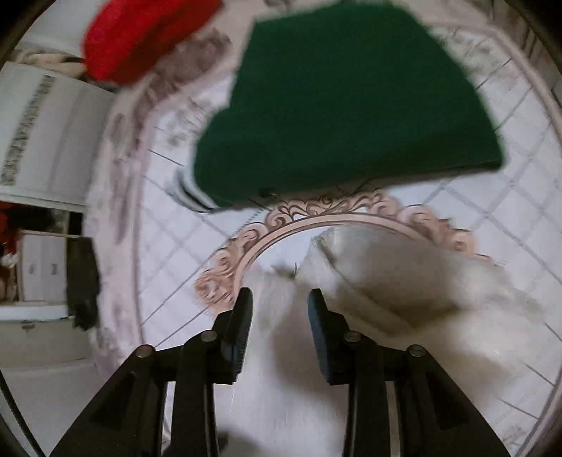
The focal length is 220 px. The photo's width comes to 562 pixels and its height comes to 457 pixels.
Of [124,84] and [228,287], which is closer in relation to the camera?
[228,287]

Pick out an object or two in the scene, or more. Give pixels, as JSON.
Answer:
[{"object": "green garment", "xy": [338, 105]}, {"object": "red garment", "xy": [140, 37]}]

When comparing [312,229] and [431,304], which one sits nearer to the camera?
[431,304]

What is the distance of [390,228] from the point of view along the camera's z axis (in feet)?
0.731

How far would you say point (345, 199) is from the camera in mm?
246

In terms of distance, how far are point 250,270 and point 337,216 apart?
129mm

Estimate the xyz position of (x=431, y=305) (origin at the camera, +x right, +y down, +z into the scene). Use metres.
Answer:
(0.131, 0.066, 0.149)

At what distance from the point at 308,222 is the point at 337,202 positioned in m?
0.041

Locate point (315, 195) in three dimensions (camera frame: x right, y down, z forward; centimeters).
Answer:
(4.1, -4.0, 26.0)

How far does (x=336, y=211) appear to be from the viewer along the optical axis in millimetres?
248

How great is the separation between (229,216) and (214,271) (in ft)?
0.274

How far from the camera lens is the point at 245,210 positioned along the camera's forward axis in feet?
0.971

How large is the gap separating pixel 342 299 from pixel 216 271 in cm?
18.7

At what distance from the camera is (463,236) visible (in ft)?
0.606

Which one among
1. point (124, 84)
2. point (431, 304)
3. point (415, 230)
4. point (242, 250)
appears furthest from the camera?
point (124, 84)

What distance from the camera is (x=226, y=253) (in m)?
0.301

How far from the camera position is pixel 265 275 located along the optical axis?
0.265m

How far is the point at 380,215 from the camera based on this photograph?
229 millimetres
